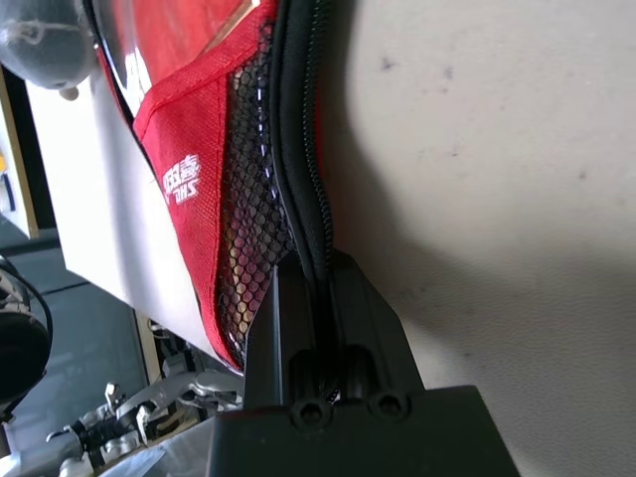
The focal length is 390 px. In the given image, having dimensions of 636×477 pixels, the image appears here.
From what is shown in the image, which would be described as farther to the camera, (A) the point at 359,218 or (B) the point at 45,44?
(B) the point at 45,44

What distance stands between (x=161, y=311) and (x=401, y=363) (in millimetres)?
275

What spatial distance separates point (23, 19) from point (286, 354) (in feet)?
1.03

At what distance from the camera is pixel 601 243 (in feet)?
0.29

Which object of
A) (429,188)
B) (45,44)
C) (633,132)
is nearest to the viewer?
(633,132)

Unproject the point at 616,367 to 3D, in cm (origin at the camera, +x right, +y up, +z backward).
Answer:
(7.3, -3.1, -9.2)

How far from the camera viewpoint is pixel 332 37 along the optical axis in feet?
0.45

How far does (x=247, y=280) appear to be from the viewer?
0.459ft

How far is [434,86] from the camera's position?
11.3 centimetres

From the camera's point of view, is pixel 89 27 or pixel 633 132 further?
pixel 89 27

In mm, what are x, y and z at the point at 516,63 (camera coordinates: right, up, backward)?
(51, 44, -97)

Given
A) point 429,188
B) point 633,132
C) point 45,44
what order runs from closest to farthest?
point 633,132 < point 429,188 < point 45,44

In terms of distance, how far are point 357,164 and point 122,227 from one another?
282 mm

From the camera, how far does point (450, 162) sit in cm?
11.4

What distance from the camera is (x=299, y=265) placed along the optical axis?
11.8cm

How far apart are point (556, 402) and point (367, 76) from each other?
0.369ft

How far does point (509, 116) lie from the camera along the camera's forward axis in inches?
3.94

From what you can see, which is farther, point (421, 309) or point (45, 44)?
point (45, 44)

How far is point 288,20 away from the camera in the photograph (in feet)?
0.37

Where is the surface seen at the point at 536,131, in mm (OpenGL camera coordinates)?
(55, 26, -96)

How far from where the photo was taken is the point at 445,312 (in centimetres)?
12.5

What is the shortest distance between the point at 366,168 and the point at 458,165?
1.36 inches

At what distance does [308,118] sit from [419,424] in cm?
9.1
